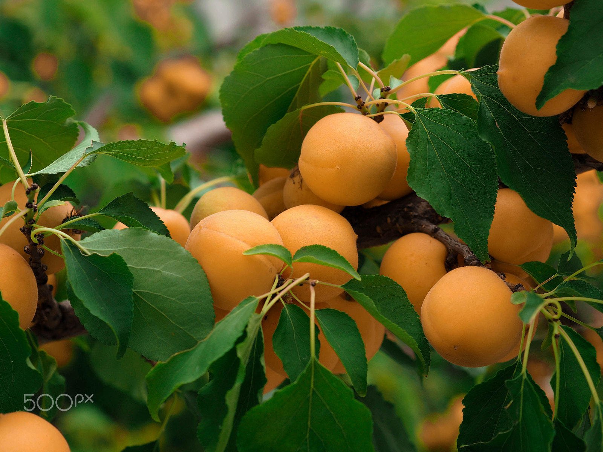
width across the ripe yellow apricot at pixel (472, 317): 0.038 m
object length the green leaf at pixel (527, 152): 0.077 m
